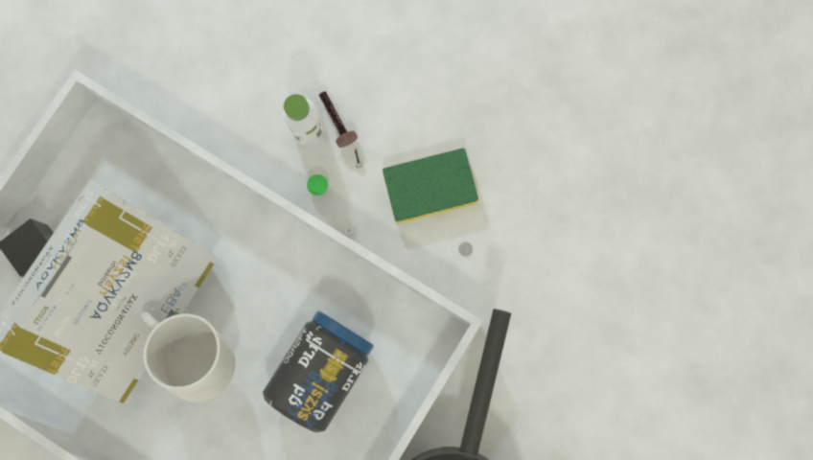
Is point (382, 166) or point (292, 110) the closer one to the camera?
point (292, 110)

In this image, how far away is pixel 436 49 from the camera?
3.964 feet

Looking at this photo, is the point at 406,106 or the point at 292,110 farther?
the point at 406,106

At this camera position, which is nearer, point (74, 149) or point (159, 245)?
point (159, 245)

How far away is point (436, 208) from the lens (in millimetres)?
1148

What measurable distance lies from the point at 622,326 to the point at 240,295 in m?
0.488

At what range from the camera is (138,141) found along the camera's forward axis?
1.201 metres

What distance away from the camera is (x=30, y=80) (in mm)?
1223

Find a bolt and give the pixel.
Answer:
[337,123]

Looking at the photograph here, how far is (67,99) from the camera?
1146 millimetres

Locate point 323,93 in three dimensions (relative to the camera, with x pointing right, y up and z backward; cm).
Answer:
(-10.8, 17.8, -118.4)

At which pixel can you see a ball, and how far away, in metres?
(317,184), 1.158 metres

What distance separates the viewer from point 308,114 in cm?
110.2

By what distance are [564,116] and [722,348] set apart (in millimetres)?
356

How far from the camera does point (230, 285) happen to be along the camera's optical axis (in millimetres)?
1167

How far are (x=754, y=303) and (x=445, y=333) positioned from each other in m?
0.391

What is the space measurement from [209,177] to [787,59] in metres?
0.773

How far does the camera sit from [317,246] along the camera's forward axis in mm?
1170

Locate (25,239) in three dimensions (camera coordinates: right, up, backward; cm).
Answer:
(-47.6, -1.1, -113.3)
